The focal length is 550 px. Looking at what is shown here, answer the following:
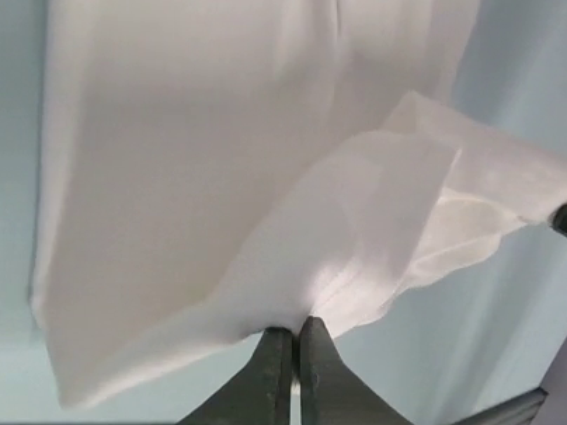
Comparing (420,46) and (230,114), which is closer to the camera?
(230,114)

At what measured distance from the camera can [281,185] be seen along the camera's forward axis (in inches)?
10.30

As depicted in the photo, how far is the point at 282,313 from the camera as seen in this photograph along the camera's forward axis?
0.140 metres

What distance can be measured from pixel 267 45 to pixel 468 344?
39.7 centimetres

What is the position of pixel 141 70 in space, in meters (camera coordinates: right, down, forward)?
(-0.050, -0.050, 0.199)

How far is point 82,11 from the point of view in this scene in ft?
0.584

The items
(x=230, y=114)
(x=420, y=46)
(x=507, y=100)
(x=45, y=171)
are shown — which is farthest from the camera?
(x=507, y=100)

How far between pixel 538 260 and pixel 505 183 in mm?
333

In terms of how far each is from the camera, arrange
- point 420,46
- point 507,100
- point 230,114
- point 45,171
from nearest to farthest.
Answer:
point 45,171, point 230,114, point 420,46, point 507,100

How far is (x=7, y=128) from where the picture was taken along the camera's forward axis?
18.1 centimetres

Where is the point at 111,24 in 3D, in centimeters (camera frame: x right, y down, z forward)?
(-5.5, -6.1, 18.5)

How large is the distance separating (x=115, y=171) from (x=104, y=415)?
5.01 inches

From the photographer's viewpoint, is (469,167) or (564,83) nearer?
(469,167)

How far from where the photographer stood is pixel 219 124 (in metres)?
0.229

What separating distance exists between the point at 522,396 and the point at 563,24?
55.5 centimetres

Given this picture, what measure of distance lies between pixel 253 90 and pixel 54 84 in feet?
0.257

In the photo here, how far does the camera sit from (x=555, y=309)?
648mm

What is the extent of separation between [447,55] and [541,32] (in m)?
0.099

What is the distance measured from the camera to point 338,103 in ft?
0.867

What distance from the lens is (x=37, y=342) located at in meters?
0.221

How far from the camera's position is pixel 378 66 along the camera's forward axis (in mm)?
270

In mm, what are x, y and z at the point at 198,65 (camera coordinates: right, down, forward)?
(-31, -55, 211)

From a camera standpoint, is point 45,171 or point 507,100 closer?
point 45,171
